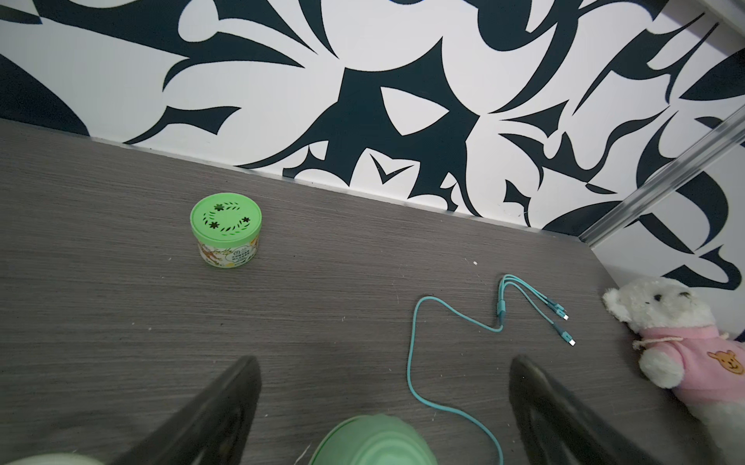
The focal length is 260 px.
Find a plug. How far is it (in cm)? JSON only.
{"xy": [562, 333], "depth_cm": 43.1}
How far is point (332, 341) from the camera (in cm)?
29.3
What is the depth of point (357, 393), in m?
0.27
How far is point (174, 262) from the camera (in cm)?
28.6
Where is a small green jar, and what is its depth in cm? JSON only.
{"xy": [226, 215], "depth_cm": 28.6}
